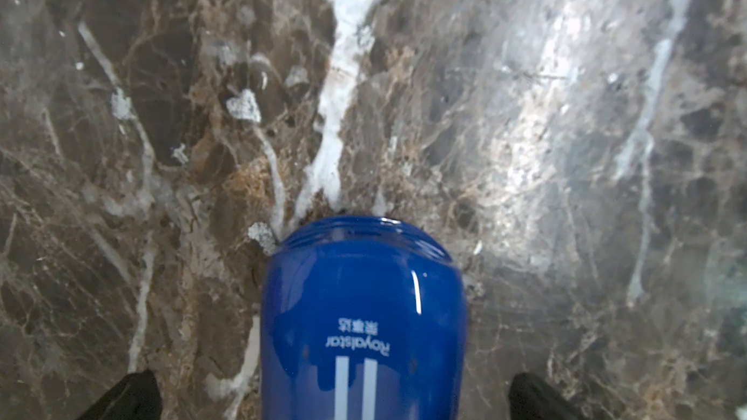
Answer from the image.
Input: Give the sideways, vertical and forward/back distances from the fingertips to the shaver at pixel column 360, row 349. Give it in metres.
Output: right by 0.007 m, up by 0.015 m, back by 0.001 m
